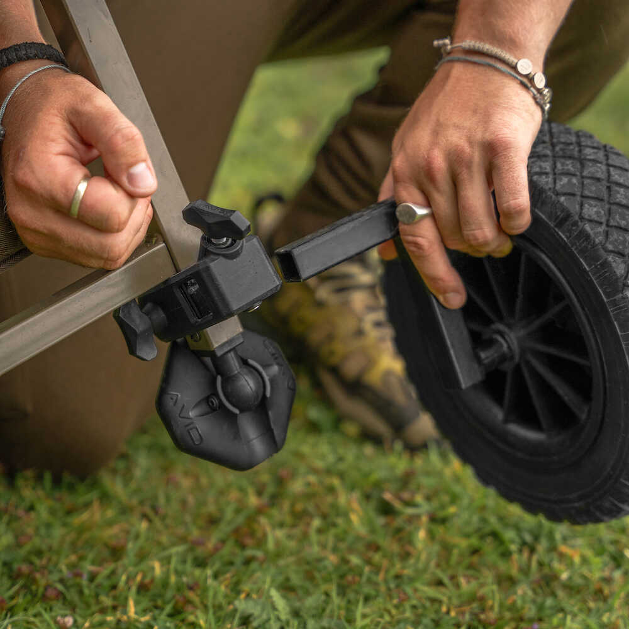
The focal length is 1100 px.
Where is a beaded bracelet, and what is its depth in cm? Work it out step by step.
Location: (509, 61)
Endpoints: (435, 39), (551, 92)
Apparent size = sqrt((551 - 435)^2 + (92 - 39)^2) = 128 px
Physical size: about 7.0 cm
Distance from the camera = focal length * physical size / apparent size = 1100 * 7.0 / 128 = 60.2 cm
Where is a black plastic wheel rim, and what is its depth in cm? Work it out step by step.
Location: (541, 358)
Endpoints: (507, 256), (562, 462)
Apparent size = sqrt((562 - 507)^2 + (462 - 256)^2) = 213 px
Physical size: about 12.7 cm
Distance from the camera = focal length * physical size / apparent size = 1100 * 12.7 / 213 = 65.6 cm
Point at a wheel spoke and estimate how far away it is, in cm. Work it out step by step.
Location: (539, 399)
Endpoints: (524, 362), (552, 431)
Apparent size = sqrt((552 - 524)^2 + (431 - 362)^2) = 74 px
Physical size: about 4.5 cm
Distance from the camera = focal length * physical size / apparent size = 1100 * 4.5 / 74 = 66.9 cm
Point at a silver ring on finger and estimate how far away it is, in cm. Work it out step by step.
Location: (78, 197)
Endpoints: (71, 217), (85, 175)
Apparent size = sqrt((85 - 71)^2 + (217 - 175)^2) = 44 px
Physical size: about 2.1 cm
Distance from the camera = focal length * physical size / apparent size = 1100 * 2.1 / 44 = 52.5 cm
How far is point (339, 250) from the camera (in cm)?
60.7
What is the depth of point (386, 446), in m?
0.867
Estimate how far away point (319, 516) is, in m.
0.765
